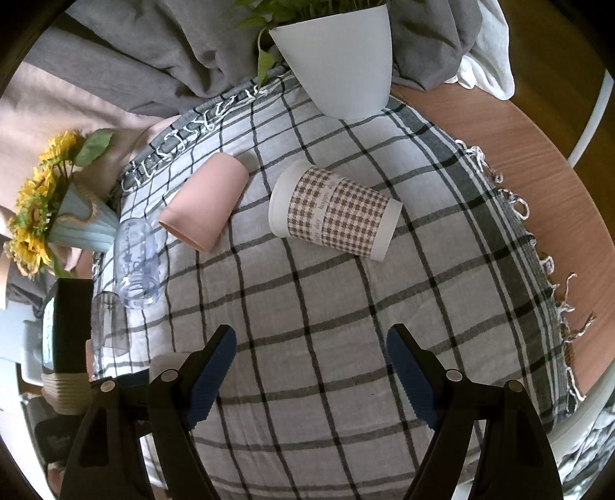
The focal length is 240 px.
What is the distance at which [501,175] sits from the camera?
0.18 metres

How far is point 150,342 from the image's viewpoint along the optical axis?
0.843ft

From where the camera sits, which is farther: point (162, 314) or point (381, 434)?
point (162, 314)

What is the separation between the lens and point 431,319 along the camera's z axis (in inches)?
6.73

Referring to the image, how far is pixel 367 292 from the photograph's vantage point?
19.6 cm

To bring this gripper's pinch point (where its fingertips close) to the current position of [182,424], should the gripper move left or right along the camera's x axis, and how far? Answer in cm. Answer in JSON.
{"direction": "left", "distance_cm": 3.9}

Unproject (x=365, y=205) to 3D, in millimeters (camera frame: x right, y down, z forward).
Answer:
(39, -42, 162)

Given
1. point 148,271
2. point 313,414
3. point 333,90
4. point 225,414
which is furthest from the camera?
point 148,271

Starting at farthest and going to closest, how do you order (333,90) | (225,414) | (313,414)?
(333,90) > (225,414) > (313,414)

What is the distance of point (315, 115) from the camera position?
0.957 ft

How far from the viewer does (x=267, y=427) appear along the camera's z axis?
0.591ft

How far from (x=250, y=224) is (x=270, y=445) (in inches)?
9.27

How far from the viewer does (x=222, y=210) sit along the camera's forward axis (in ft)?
0.79

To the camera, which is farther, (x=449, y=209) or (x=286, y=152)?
(x=286, y=152)

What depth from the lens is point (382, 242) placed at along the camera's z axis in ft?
0.53

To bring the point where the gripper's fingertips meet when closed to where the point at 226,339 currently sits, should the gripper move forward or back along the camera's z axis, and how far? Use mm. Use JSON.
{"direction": "back", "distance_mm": 28}

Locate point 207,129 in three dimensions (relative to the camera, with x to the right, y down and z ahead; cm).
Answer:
(-19.4, -25.3, 36.3)

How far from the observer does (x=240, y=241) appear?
25.6 cm

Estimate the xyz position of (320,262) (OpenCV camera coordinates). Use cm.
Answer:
(0.9, -0.1, 21.8)

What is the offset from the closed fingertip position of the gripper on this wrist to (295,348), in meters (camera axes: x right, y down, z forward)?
(-0.014, 0.038, 0.070)

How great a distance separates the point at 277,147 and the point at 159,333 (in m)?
0.29

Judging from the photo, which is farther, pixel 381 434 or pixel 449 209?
pixel 449 209

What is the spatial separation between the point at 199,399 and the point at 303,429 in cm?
14.5

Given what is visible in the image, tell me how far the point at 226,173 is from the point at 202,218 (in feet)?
0.19

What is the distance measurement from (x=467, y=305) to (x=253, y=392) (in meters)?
0.21

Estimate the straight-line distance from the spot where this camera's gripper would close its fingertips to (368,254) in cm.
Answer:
7.6

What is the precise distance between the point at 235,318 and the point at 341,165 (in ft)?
0.65
